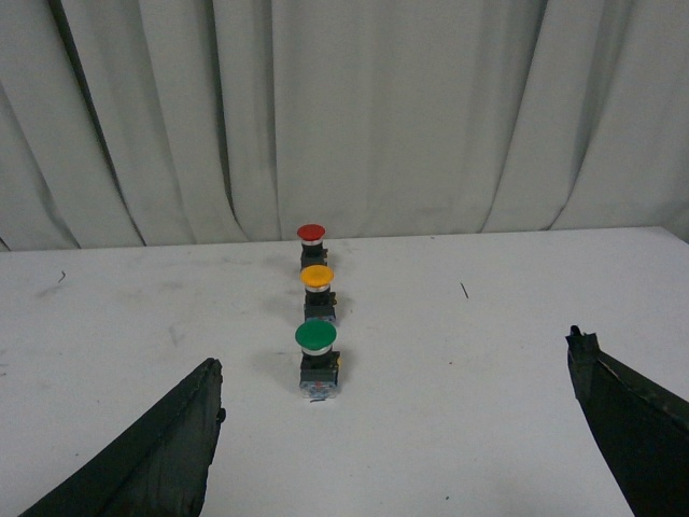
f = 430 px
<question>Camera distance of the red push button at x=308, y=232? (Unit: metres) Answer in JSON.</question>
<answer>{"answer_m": 0.582}</answer>
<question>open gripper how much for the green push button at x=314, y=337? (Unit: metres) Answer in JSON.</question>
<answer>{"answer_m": 0.036}</answer>
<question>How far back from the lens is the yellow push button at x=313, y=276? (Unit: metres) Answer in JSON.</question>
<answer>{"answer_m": 0.485}</answer>
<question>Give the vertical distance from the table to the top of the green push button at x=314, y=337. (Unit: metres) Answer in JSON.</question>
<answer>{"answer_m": 0.078}</answer>
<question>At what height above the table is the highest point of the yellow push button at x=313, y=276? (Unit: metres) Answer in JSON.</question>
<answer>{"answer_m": 0.078}</answer>
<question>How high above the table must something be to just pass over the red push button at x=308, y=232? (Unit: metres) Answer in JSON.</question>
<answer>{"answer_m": 0.076}</answer>
